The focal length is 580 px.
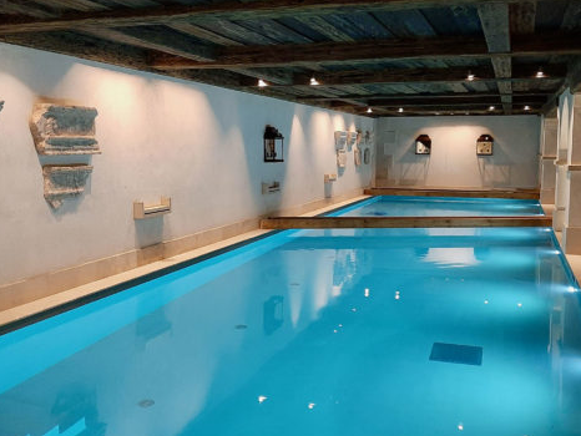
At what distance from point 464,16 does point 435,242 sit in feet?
20.2

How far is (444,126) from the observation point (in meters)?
22.3

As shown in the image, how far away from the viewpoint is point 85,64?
7.33m

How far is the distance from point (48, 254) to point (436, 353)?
455 cm

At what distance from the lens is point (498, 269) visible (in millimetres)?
8805

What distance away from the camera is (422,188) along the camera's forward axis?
21.5m

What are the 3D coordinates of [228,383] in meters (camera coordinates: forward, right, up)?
(4.71, -0.50, -1.33)

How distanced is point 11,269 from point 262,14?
3.94 m

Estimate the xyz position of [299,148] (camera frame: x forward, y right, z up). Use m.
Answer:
(15.03, 0.24, 1.80)

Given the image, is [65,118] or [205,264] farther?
[205,264]

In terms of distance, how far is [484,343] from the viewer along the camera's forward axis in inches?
220

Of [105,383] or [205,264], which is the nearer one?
[105,383]

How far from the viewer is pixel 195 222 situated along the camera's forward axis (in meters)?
10.1

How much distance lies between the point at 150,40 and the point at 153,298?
3.09 m

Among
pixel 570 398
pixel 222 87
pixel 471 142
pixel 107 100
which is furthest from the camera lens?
pixel 471 142

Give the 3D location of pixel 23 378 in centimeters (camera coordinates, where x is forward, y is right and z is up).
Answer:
(481, -219, -131)

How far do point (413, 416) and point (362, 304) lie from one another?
2.91m

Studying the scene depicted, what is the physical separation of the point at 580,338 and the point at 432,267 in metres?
3.41

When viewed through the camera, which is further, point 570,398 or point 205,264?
point 205,264

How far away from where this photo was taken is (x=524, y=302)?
702 cm

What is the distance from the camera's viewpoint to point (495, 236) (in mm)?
11963

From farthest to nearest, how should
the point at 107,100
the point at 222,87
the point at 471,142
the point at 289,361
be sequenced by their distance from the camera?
1. the point at 471,142
2. the point at 222,87
3. the point at 107,100
4. the point at 289,361

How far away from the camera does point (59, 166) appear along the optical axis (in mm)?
6978
